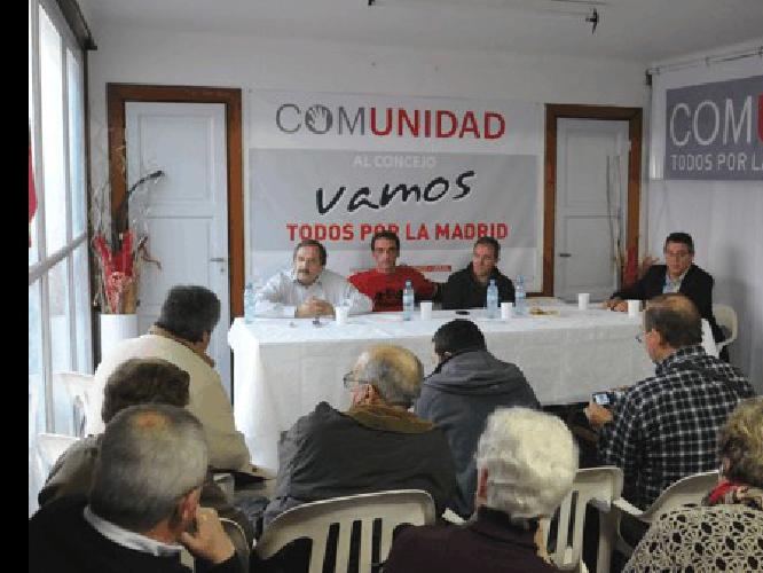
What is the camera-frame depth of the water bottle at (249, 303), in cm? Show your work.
Edge pixels: (249, 282), (248, 320)
True size parallel to the image plane ≈ 20.0 cm
Size in pixels = √((249 - 248)² + (320 - 282)²) = 38 px
Focal length ≈ 960 px
Distance from the camera = focal length × true size / size in pixels = 960 × 20.0 / 38 = 505.3 cm
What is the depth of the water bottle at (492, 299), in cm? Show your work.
Edge pixels: (492, 279), (492, 319)
True size parallel to the image plane ≈ 21.2 cm
Size in pixels = 319 - 279 = 40 px
Distance from the camera = focal length × true size / size in pixels = 960 × 21.2 / 40 = 508.8 cm
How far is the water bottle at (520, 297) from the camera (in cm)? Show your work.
Edge pixels: (520, 274), (520, 315)
True size parallel to the image plane ≈ 22.1 cm
Size in pixels = 315 - 274 = 41 px
Distance from the camera = focal length × true size / size in pixels = 960 × 22.1 / 41 = 517.5 cm
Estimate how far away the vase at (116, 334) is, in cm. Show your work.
Edge pixels: (101, 313), (102, 361)
True size parallel to the image plane ≈ 26.3 cm
Size in pixels = √((102 - 101)² + (361 - 313)²) = 48 px
Distance from the camera = focal length × true size / size in pixels = 960 × 26.3 / 48 = 526.0 cm
